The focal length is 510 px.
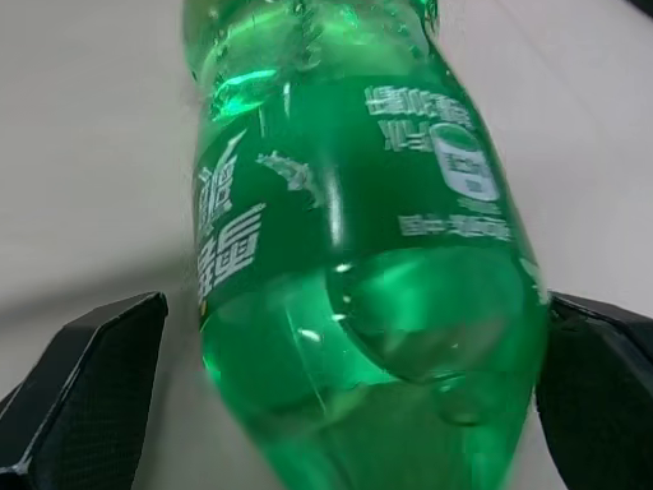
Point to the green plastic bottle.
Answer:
[353,282]

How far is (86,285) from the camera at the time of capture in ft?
0.329

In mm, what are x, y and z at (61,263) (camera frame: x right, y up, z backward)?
(-55, -4, -101)

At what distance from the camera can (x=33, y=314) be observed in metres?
0.094

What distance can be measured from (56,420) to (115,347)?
17 mm

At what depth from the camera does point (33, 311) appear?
9.4 cm

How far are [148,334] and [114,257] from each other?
2.6cm

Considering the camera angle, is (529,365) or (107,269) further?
(107,269)

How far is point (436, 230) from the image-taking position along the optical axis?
0.069 meters

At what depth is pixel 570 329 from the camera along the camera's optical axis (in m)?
0.083

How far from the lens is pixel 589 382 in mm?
78

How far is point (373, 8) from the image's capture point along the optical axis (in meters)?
0.096

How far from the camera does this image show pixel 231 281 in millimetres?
71

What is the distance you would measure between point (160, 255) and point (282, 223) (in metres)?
0.047

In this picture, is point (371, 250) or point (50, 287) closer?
point (371, 250)

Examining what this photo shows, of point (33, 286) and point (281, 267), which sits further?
point (33, 286)

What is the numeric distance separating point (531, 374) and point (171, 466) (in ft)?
0.203

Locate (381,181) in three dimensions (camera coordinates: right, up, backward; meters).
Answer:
(0.008, 0.009, -0.071)
